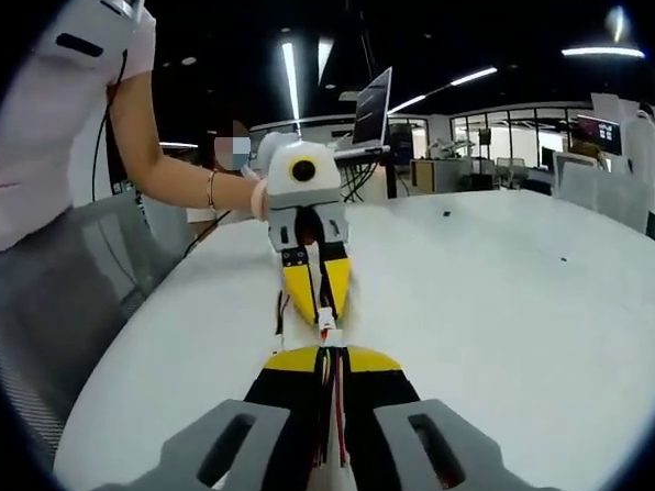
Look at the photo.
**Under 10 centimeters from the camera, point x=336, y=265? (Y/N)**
N.

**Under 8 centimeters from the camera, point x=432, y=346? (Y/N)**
N.

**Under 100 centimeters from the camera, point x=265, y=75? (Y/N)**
N.

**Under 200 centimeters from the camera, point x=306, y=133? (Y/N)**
N.

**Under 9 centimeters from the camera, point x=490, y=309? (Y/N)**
N.

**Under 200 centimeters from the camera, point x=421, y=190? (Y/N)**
N.

